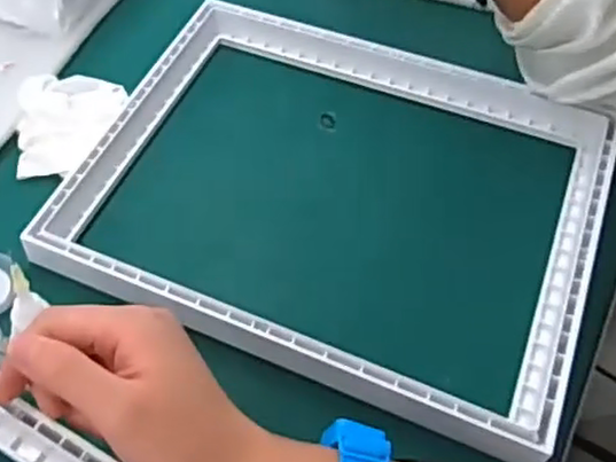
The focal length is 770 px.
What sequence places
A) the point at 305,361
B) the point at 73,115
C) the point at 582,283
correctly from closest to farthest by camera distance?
the point at 305,361, the point at 582,283, the point at 73,115

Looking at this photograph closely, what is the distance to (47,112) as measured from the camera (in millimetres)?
536

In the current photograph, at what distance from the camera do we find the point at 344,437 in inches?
14.55

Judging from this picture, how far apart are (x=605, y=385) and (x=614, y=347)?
44 millimetres

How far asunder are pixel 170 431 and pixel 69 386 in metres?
0.048

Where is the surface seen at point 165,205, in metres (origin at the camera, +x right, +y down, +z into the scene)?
(-0.109, -0.019, 0.584)

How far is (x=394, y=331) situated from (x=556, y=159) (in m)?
0.172

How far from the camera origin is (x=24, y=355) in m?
0.328

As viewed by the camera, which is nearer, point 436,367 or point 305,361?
point 305,361

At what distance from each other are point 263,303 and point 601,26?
11.85 inches

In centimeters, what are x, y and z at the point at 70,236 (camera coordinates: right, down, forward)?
(-15.6, 0.4, 49.3)

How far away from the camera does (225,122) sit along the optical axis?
0.599 meters

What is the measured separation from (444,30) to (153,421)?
0.467 m

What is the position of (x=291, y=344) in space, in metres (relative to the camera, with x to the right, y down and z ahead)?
(-0.010, 0.064, 0.445)

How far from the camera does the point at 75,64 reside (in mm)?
605

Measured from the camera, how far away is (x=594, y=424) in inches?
49.67

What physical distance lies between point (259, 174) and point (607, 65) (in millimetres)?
251

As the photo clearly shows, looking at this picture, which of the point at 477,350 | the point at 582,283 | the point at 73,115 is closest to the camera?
the point at 582,283

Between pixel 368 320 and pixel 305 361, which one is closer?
pixel 305 361

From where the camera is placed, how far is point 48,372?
0.326m

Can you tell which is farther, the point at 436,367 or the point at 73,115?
the point at 436,367

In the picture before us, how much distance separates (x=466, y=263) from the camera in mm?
608

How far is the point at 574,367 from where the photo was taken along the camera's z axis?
45.4cm
